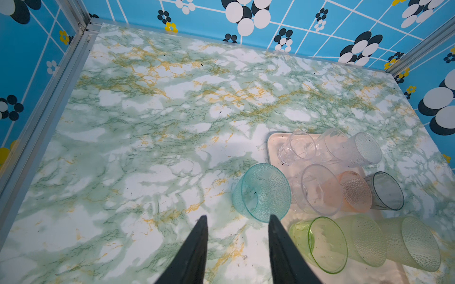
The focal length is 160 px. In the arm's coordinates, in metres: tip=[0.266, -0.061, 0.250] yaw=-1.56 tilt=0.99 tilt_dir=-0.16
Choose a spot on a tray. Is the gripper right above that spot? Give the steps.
Tray: pixel (359, 273)
Going straight down, the gripper lands at: (204, 226)
Offset right in the image ≈ 0.315 m
Offset up in the image ≈ -0.082 m
Image right, in the arm's axes = (cos(yaw), sin(yaw)) = (cos(-1.56), sin(-1.56)) = (0.011, -1.000)
Image up, in the arm's axes = (-sin(yaw), cos(yaw)) = (1.000, 0.011)
Move = offset right × image right + offset up × image up = 0.315 × (0.011, -1.000) + (-0.082) × (1.000, 0.011) = (-0.079, -0.316) m
Target = tip + move = (0.266, -0.061) + (-0.079, -0.316) = (0.187, -0.377) m
Distance to move = √((-0.079)² + (-0.316)²) = 0.326 m
Lined up (within 0.02 m)? 0.326 ≥ 0.02, so no
